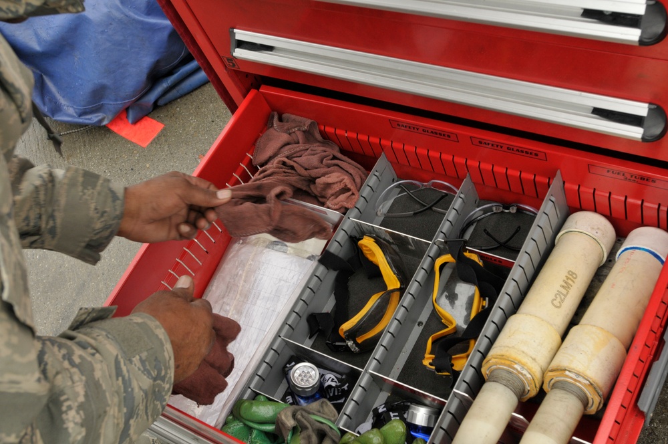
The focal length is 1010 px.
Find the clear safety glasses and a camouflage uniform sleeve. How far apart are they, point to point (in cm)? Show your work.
Clear safety glasses: pixel (413, 198), depth ≈ 170.4 cm
Camouflage uniform sleeve: pixel (65, 209), depth ≈ 127.9 cm
Gap in the image plane ≈ 47.3 cm
Depth gap = 170.4 - 127.9 = 42.5 cm
Straight-line distance = √(gap in the image plane² + depth gap²) = √(47.3² + 42.5²) = 63.6 cm
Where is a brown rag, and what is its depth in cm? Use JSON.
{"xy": [294, 179], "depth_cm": 166.7}
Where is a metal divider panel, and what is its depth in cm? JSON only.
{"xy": [314, 293], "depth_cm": 161.3}
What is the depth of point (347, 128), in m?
1.66
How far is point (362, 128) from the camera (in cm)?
164.3
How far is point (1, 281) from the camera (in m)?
1.05
